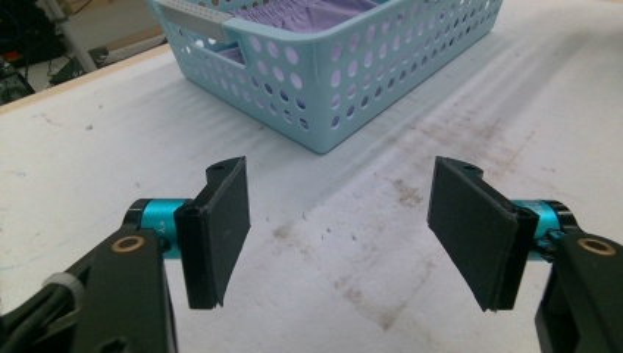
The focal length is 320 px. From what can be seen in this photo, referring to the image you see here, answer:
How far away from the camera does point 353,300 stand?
14.5cm

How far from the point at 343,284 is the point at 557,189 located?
13.7cm

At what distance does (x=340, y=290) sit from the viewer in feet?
0.488

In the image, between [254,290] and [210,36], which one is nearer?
[254,290]

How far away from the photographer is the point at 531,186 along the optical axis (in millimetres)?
185

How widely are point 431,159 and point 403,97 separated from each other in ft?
0.250

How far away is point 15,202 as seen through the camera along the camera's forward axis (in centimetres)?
20.9

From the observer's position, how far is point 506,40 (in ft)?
1.074

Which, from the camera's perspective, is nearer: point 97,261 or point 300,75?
point 97,261

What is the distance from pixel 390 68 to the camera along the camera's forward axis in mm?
222

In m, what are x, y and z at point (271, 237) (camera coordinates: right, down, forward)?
(-0.022, 0.033, 0.173)

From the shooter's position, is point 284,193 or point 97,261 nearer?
point 97,261

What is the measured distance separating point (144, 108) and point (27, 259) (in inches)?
5.96

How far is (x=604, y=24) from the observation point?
1.103 ft

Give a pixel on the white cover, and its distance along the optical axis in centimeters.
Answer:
[382,241], 16.6 centimeters

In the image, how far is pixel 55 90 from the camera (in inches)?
13.13

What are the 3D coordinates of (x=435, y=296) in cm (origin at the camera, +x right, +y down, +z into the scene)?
(5.6, 5.4, 14.3)

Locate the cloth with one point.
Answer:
(293,13)
